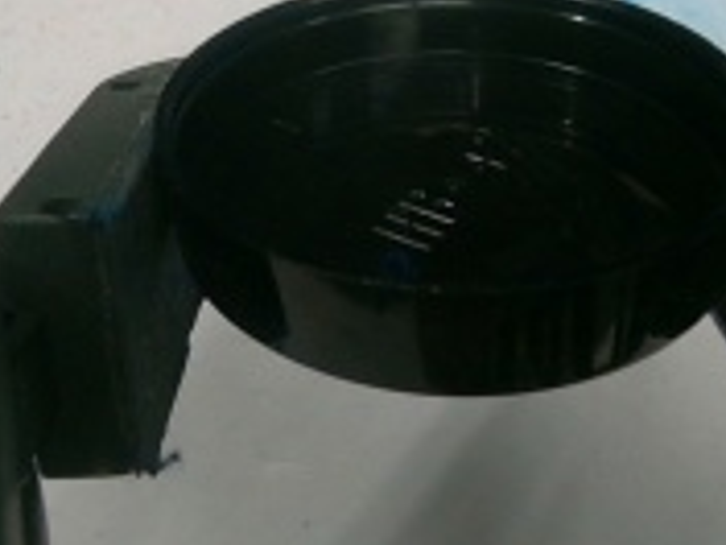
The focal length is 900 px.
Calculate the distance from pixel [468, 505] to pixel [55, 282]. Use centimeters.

7.6

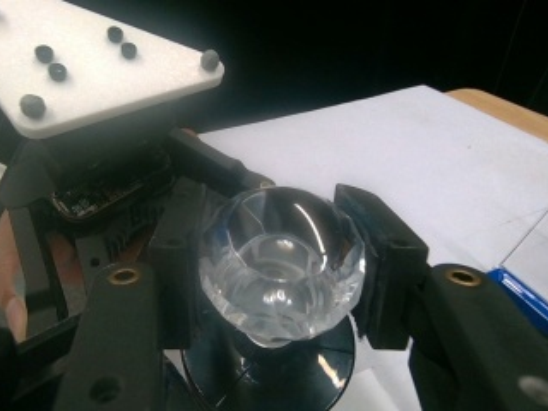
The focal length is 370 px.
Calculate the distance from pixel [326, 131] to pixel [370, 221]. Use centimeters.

39.9

